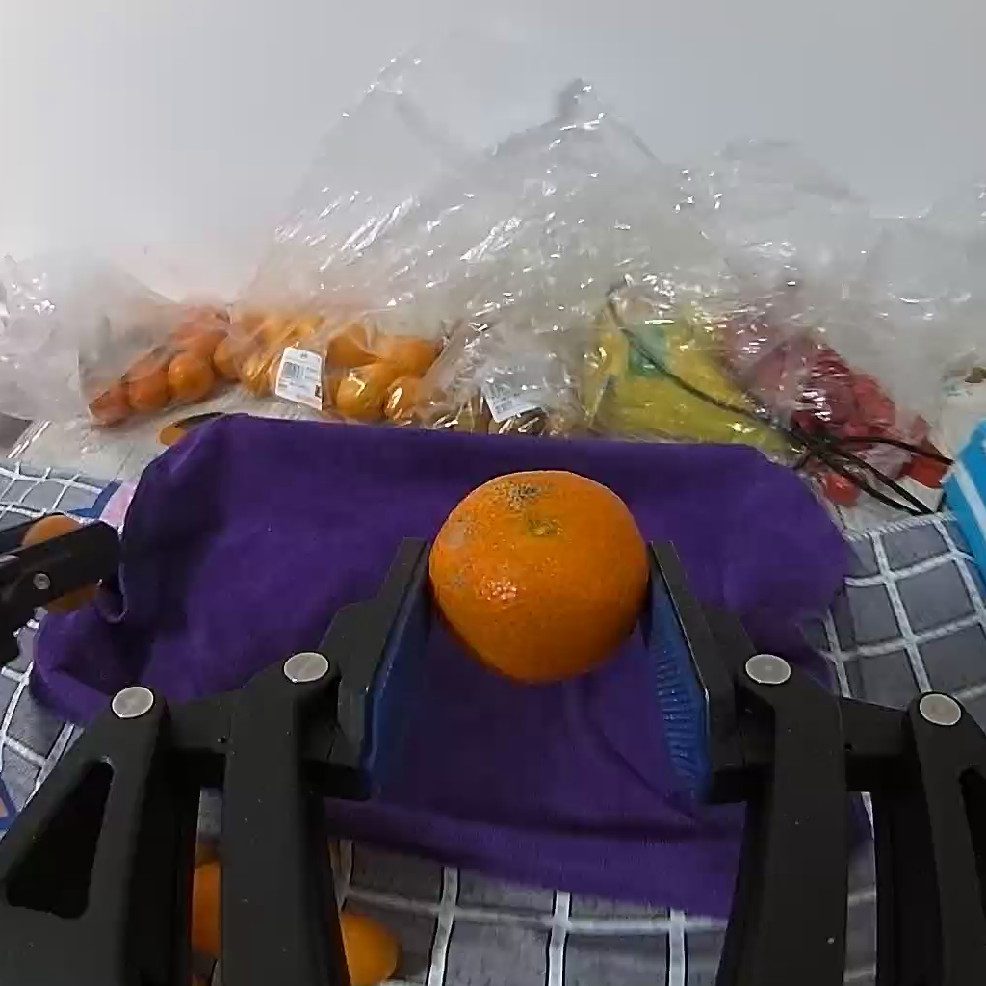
Would the right arm have the shorter reach to the small orange at pixel column 191, row 377, if arms stood at the photo's left and right edges?

no

If you crop this photo a little at a time from the bottom edge, which of the large orange at pixel column 538, row 564 or the small orange at pixel column 191, row 377 gets cut off first?

the large orange

To widen the gap between the small orange at pixel column 191, row 377 and the large orange at pixel column 538, row 564 by nudging only the large orange at pixel column 538, row 564, which side of the large orange at pixel column 538, row 564 do you touch, right or left, in the camera's view?

left

